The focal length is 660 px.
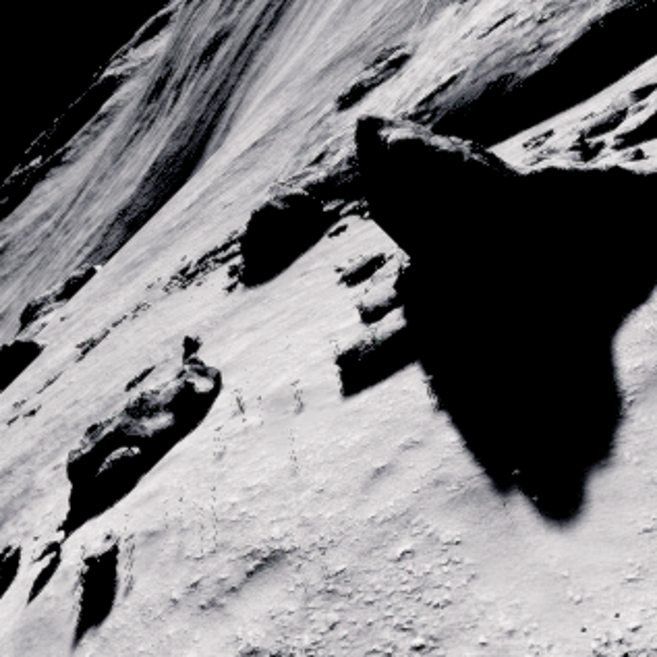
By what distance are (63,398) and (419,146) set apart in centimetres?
2175

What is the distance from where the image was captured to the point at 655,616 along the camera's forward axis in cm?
419

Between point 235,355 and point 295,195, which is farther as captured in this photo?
point 295,195

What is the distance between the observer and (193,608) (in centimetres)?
634

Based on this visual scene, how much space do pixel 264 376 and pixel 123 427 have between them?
257 centimetres

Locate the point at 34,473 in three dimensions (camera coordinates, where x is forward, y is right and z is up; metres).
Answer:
(18.61, -8.75, -4.26)

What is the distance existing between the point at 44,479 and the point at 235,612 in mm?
13145

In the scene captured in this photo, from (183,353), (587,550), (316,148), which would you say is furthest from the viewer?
(316,148)

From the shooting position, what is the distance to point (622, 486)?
5055mm

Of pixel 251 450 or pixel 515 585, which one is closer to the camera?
pixel 515 585

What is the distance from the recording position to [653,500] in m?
4.84

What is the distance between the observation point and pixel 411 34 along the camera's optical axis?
4003cm

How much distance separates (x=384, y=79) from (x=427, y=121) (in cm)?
1442

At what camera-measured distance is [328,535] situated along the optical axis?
6.20 meters

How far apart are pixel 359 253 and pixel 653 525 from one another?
11720 millimetres

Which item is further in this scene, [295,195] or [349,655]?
[295,195]

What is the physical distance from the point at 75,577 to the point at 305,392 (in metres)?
3.78

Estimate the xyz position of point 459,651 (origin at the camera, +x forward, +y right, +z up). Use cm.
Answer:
(460, 81, -211)

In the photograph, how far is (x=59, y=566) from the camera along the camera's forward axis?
8766 millimetres

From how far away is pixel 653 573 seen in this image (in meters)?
4.41

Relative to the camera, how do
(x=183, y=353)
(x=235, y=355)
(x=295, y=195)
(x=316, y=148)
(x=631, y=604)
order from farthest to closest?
1. (x=316, y=148)
2. (x=295, y=195)
3. (x=183, y=353)
4. (x=235, y=355)
5. (x=631, y=604)

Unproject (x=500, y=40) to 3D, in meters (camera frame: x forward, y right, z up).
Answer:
(21.09, 5.09, 8.90)

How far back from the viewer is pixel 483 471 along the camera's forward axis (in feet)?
19.2
